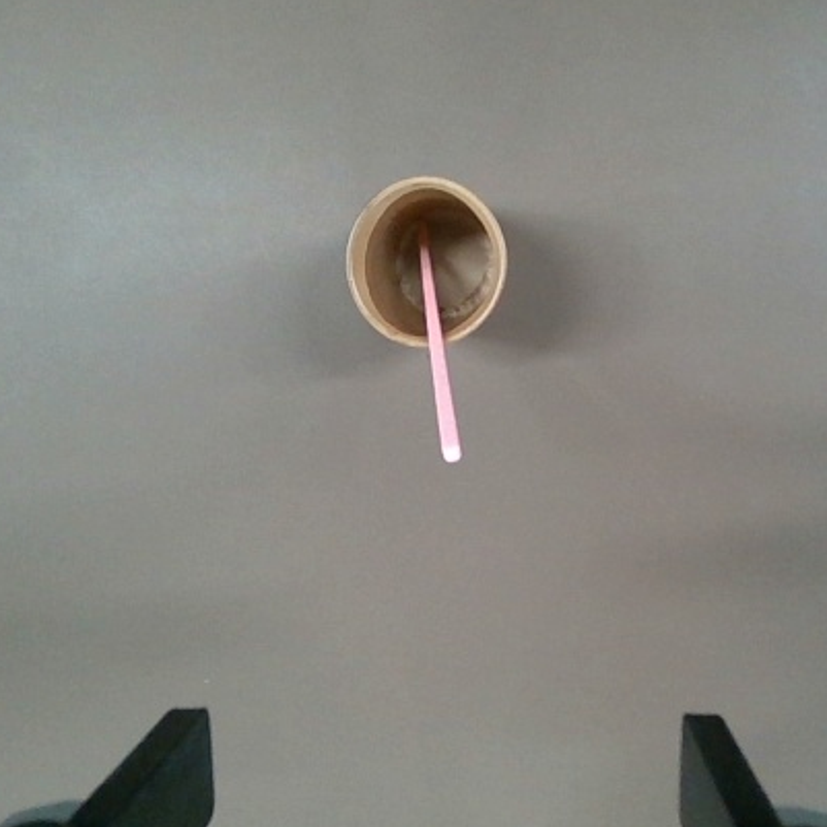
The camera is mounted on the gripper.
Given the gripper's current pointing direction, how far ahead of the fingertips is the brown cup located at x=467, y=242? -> The brown cup located at x=467, y=242: 36.3cm.
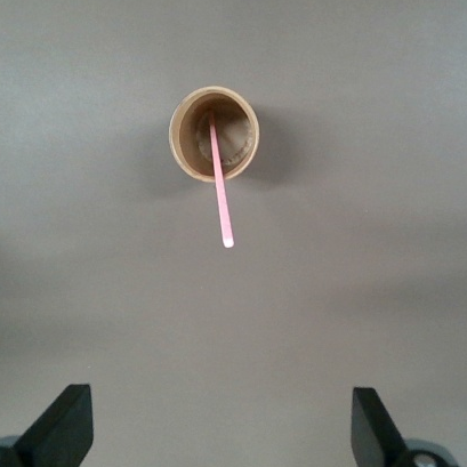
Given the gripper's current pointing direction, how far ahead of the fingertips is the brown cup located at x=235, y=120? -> The brown cup located at x=235, y=120: 35.5cm.
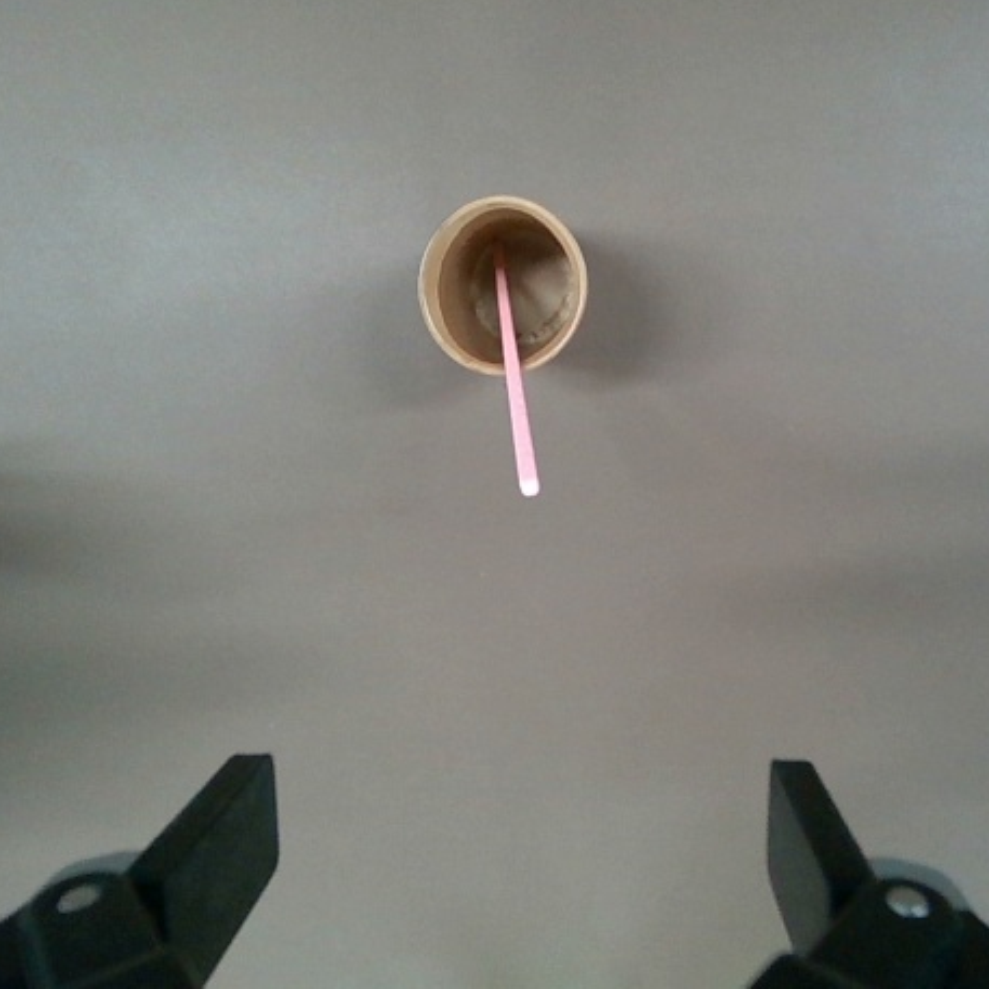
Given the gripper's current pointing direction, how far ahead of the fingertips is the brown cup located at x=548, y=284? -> The brown cup located at x=548, y=284: 36.3cm.
